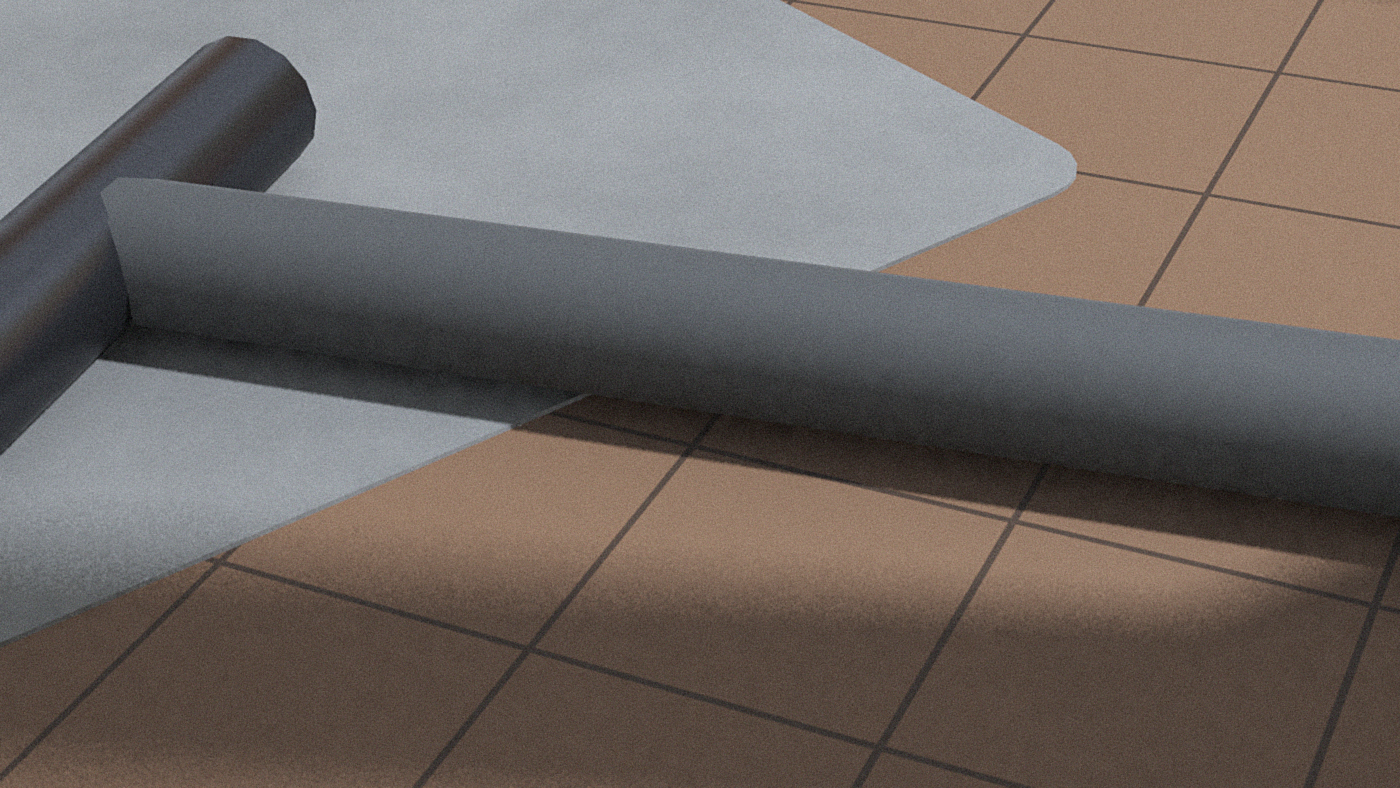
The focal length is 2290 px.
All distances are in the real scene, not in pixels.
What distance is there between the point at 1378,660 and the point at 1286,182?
0.132 meters

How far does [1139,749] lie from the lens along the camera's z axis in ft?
0.964

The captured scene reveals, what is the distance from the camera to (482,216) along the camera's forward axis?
417 mm

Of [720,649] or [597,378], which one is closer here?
[720,649]

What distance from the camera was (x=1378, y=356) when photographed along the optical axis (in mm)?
319

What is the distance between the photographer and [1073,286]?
1.273 ft

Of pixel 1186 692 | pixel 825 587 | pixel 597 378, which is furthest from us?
pixel 597 378

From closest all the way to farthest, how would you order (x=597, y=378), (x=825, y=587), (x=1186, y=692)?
(x=1186, y=692) < (x=825, y=587) < (x=597, y=378)

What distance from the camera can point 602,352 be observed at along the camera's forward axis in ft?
1.147

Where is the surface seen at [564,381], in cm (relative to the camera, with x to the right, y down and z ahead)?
(-2.1, -0.2, 35.7)

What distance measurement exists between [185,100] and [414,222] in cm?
6.4

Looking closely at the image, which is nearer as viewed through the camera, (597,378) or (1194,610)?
(1194,610)

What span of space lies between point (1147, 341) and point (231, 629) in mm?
136

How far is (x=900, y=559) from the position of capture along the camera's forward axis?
0.329m

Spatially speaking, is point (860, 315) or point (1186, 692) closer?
point (1186, 692)

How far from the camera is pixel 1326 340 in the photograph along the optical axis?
1.058 feet

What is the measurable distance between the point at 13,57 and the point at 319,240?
0.155m

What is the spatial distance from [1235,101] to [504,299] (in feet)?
0.540

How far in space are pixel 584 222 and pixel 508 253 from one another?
59 mm

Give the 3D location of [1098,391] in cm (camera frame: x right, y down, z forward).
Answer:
(5.7, 0.0, 32.6)

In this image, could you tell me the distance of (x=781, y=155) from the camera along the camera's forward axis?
0.431 meters

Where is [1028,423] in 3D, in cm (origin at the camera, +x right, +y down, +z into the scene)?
(4.7, 0.4, 33.0)

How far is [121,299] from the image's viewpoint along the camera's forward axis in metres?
0.374
